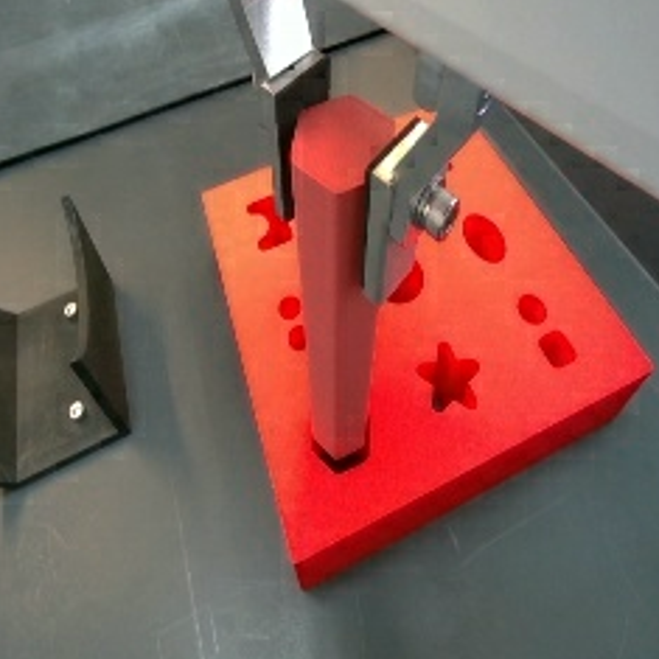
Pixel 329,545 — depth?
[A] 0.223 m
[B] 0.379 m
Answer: A
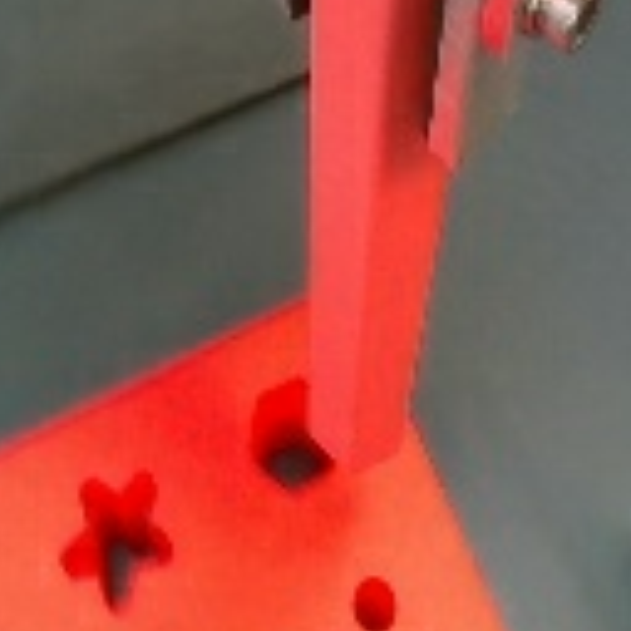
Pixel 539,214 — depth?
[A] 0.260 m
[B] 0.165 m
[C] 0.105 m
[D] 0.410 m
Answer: D
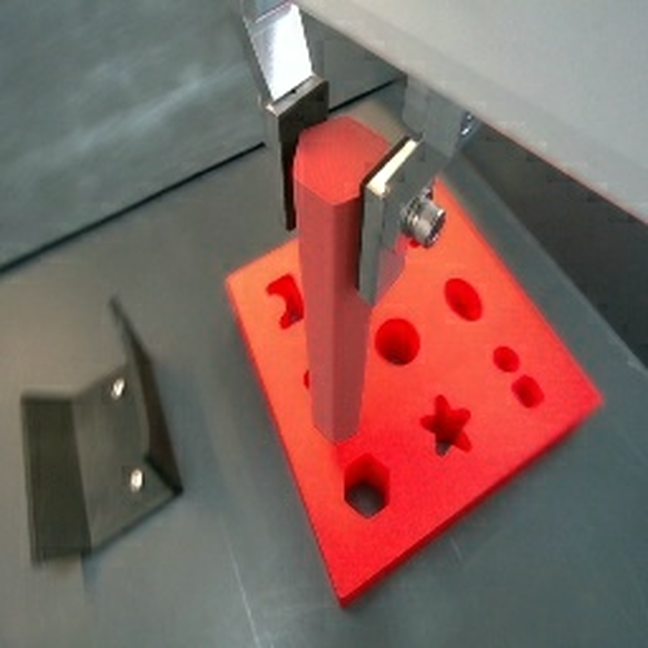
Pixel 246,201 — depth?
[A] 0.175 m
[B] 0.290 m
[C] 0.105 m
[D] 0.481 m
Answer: D
